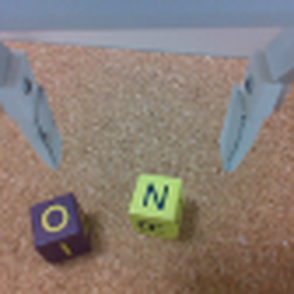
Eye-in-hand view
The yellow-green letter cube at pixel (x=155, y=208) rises 3 centimetres from the work surface.
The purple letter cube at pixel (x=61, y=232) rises 3 centimetres from the work surface.
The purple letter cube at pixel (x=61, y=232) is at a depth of 27 centimetres.
